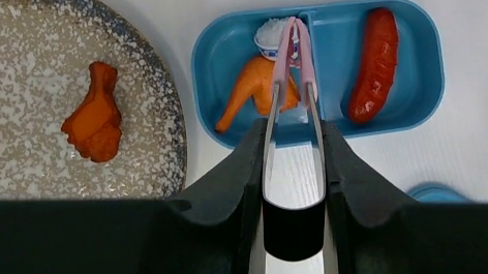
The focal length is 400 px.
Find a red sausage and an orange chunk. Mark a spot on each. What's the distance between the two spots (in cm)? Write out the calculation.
Red sausage: pixel (374, 64), depth ≈ 32.0 cm
Orange chunk: pixel (95, 126), depth ≈ 28.7 cm
Gap in the image plane ≈ 21.0 cm
Depth gap = 32.0 - 28.7 = 3.3 cm
Straight-line distance = √(gap in the image plane² + depth gap²) = √(21.0² + 3.3²) = 21.3 cm
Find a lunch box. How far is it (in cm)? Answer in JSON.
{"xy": [414, 87], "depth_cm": 35.0}
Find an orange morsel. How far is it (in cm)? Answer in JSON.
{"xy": [248, 93], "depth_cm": 30.9}
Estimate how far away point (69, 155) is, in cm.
30.8
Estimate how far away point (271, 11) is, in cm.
30.8
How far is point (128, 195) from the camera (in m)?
0.313
